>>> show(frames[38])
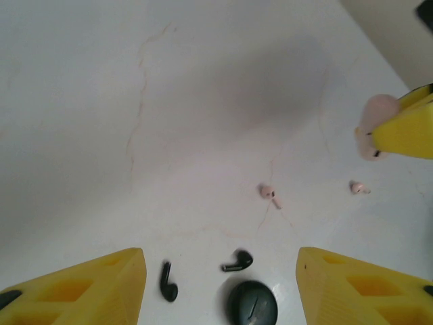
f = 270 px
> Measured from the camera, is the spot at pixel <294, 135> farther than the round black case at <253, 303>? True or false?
true
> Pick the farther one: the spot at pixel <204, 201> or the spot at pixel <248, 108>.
spot at pixel <248, 108>
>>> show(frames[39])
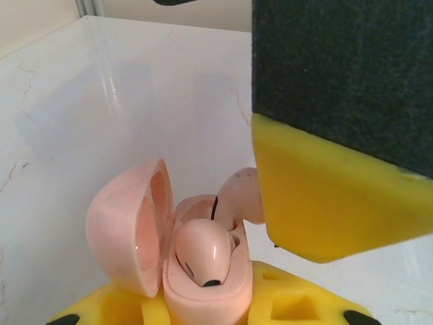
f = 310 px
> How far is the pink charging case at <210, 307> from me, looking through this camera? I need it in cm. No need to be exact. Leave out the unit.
6
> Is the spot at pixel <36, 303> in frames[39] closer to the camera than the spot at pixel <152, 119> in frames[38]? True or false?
true
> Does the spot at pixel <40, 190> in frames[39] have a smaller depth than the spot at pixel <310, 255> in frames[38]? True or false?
false
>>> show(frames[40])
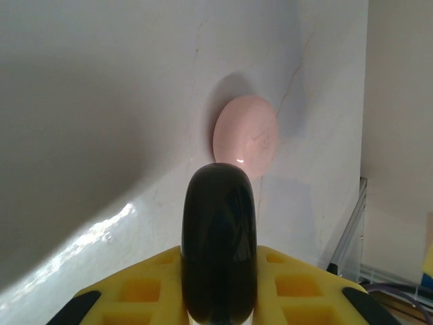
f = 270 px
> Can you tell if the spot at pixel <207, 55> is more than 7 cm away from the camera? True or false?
true
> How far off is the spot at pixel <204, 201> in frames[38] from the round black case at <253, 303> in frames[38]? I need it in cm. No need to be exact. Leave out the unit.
10
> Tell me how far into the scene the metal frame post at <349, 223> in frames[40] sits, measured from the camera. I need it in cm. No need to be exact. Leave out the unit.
49
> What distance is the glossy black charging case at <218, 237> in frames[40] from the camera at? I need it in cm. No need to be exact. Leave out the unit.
6
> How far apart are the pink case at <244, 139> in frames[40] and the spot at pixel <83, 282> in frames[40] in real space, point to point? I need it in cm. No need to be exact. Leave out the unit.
9
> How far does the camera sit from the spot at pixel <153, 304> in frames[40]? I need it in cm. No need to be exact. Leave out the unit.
6
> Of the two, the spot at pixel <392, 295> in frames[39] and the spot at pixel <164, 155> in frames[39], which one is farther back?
spot at pixel <164, 155> in frames[39]
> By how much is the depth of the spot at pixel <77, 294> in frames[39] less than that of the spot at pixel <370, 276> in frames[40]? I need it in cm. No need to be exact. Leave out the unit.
45
